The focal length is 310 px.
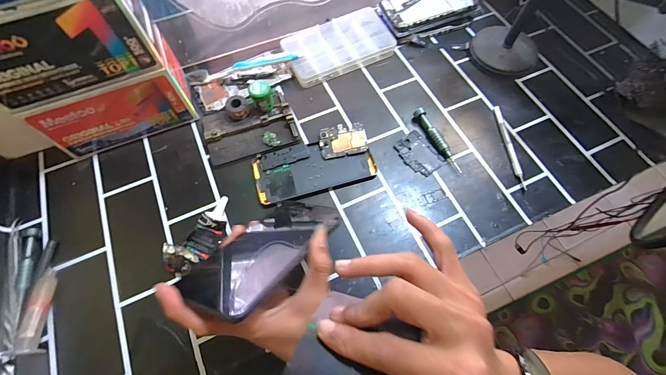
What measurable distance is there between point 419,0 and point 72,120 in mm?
549

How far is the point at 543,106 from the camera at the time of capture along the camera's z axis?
0.468m

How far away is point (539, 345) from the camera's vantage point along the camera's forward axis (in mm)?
1068

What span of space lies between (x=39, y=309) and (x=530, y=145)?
643 millimetres

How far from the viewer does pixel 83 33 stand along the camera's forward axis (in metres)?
0.314

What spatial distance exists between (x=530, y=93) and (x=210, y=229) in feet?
1.682

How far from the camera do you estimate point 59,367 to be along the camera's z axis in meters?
0.326

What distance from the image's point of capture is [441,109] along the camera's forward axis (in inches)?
18.51

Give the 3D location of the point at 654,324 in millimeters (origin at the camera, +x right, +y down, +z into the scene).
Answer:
(1127, 481, 1061)

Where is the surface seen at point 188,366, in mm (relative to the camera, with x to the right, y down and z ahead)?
(-153, 189, 324)

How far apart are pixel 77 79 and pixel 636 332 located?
1.632 meters

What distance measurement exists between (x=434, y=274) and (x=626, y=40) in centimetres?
61.7

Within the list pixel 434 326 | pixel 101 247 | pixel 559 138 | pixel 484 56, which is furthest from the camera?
pixel 484 56

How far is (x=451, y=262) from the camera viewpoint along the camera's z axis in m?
0.208

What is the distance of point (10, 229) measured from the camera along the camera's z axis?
0.388 meters

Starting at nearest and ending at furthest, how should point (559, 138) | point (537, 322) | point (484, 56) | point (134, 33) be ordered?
point (134, 33)
point (559, 138)
point (484, 56)
point (537, 322)

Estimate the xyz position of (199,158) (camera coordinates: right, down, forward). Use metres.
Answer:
(-0.189, -0.040, 0.435)

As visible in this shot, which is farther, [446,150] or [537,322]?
[537,322]

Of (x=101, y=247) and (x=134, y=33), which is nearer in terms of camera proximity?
(x=134, y=33)

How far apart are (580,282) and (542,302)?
7.07 inches

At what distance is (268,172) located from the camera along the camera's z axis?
0.422m

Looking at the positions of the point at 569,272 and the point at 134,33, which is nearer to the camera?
the point at 134,33

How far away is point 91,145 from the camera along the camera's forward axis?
17.43 inches
